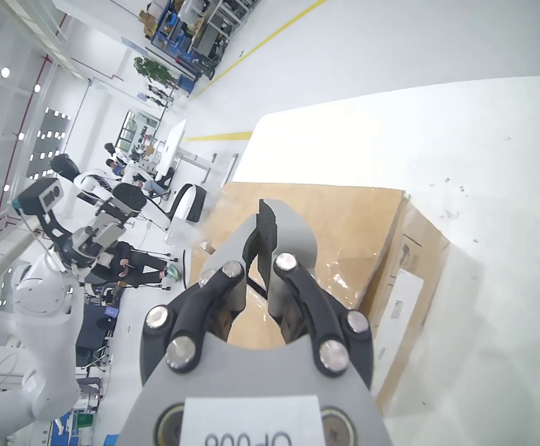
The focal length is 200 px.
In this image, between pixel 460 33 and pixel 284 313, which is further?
pixel 460 33

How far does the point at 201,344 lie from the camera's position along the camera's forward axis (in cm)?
6.0

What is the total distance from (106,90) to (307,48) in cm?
613.6

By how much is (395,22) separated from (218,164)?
2085 millimetres

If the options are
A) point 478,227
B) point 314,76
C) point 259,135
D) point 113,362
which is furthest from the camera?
point 113,362

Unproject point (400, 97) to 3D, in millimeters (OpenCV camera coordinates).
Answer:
(234, -199, 326)

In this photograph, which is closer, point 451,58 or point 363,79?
point 451,58

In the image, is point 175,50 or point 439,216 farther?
point 175,50

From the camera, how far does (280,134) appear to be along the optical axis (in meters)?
0.595

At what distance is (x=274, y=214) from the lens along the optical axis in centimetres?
10.2

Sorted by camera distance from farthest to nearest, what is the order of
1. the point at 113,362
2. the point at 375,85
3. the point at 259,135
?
the point at 113,362 > the point at 375,85 > the point at 259,135

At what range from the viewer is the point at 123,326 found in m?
3.541

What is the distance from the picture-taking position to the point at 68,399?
399 mm

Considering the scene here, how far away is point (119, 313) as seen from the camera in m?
4.046

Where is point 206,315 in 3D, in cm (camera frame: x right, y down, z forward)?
(-2.0, 3.4, 6.8)

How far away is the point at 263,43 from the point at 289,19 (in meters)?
0.511

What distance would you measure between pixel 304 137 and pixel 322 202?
14.40 inches

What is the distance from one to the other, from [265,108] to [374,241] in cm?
223.5

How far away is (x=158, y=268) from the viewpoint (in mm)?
2327

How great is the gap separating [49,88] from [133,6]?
3054 mm

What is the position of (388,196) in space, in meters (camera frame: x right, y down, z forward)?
(0.090, -0.013, 0.142)

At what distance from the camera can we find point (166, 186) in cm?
418.6

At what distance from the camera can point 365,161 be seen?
350 mm
